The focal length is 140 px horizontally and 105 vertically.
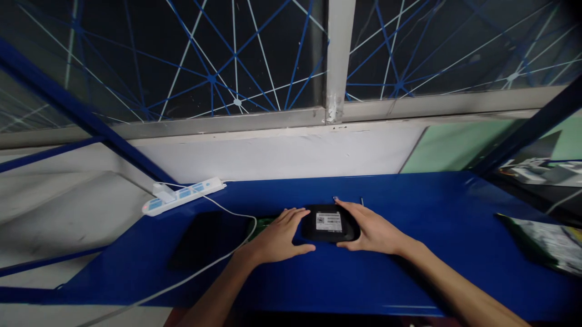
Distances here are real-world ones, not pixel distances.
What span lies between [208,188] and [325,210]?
1.414 feet

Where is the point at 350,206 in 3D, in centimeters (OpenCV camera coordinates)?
(12.3, 13.5, 32.5)

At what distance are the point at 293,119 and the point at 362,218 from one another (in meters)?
0.400

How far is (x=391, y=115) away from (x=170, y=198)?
834 mm

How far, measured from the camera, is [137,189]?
644 millimetres

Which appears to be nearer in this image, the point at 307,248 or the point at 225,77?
the point at 307,248

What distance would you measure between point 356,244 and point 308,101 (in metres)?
0.491

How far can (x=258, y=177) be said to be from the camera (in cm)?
57.3

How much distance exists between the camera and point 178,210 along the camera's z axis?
47.3cm

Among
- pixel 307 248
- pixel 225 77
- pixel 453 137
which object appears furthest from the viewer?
pixel 453 137

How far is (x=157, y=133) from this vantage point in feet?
1.683

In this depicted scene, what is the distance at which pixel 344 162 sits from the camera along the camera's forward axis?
505mm

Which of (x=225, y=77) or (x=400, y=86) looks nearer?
(x=225, y=77)

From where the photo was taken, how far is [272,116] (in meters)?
0.448

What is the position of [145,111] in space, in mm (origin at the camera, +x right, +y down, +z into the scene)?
(-490, -213, 459)

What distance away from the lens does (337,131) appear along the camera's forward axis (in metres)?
0.413

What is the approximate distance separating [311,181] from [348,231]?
0.962ft

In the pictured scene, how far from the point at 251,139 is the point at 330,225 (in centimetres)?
37.5

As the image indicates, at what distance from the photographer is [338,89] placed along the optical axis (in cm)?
39.0

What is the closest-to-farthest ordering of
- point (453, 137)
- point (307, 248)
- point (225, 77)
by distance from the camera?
point (307, 248) → point (225, 77) → point (453, 137)

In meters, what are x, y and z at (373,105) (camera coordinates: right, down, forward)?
(0.242, -0.236, 0.452)

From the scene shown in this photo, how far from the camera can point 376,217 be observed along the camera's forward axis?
30.3 cm
